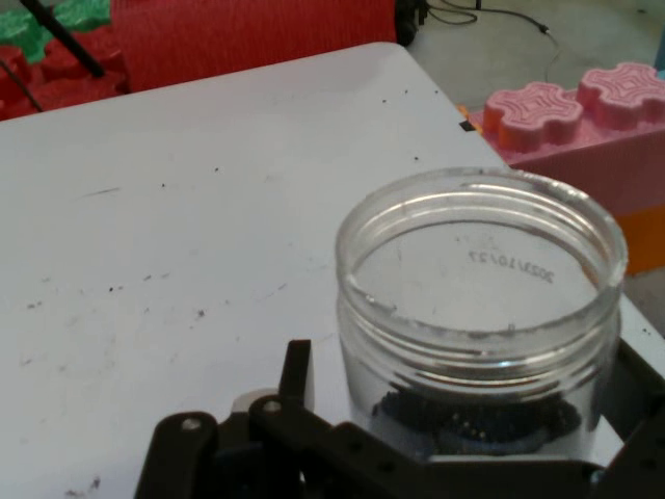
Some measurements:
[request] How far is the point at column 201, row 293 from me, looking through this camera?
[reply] 40.3 centimeters.
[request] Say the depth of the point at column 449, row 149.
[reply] 49.5 centimeters from the camera.
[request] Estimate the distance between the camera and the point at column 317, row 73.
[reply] 62.1 centimeters.
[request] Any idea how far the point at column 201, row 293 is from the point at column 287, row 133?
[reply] It's about 19.4 centimeters.
